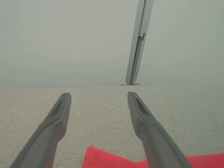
The surface at <190, 141> is at a depth of 272 millimeters.
In the real scene, the surface at <45, 106> and the garment at pixel <113, 164> are separated by 212 millimeters, point to point.
Ranking the garment at pixel <113, 164> and the surface at <45, 106> by depth, the farther comes out as the surface at <45, 106>.
The 3D distance between the surface at <190, 141> and the surface at <216, 9> comes to 745 millimeters.
The distance separating the surface at <12, 22> and the surface at <209, 67> is roughly 1027 millimeters.
distance from the surface at <124, 108> to the surface at <73, 136> is roughly 137 millimeters
The surface at <12, 22> is more remote from the camera than the surface at <73, 136> by 244 millimeters.
